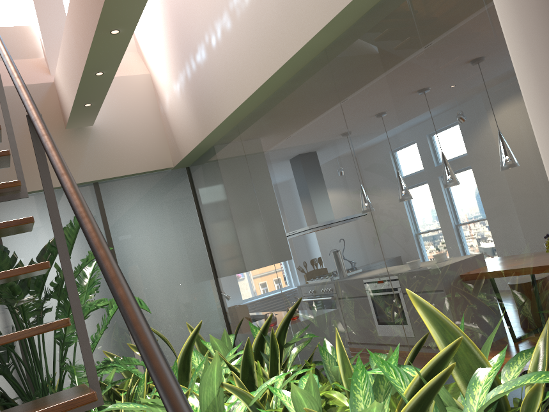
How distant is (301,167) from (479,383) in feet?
5.95

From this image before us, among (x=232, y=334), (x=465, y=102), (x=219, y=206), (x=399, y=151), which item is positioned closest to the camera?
(x=465, y=102)

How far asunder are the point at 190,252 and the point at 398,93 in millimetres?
2826

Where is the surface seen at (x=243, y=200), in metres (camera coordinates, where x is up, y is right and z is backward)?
(0.04, -0.21, -3.97)

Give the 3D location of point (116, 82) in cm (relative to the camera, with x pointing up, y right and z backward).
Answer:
(101, -129, -466)

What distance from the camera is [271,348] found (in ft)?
9.24

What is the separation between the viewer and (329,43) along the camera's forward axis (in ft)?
8.84

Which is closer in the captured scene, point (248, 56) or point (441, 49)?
point (441, 49)

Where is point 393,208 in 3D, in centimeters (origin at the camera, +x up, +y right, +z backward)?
(-1, 53, -253)

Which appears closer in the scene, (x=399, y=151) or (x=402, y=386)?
(x=402, y=386)

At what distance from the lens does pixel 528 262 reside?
6.36 feet

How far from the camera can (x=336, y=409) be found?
2.33 meters

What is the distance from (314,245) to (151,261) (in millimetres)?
1857

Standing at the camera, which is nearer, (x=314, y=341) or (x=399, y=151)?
(x=399, y=151)

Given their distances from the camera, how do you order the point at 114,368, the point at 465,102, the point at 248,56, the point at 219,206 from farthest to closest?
the point at 219,206, the point at 114,368, the point at 248,56, the point at 465,102

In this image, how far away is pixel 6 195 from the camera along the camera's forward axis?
2.07m

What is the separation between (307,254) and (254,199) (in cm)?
69

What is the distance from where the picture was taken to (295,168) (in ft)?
10.6

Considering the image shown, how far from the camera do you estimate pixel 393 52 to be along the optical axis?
2.33m

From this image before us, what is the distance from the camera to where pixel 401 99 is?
2344 millimetres

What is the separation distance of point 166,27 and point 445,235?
112 inches

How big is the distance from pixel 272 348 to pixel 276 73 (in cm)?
140

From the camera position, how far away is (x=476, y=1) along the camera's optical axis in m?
1.91
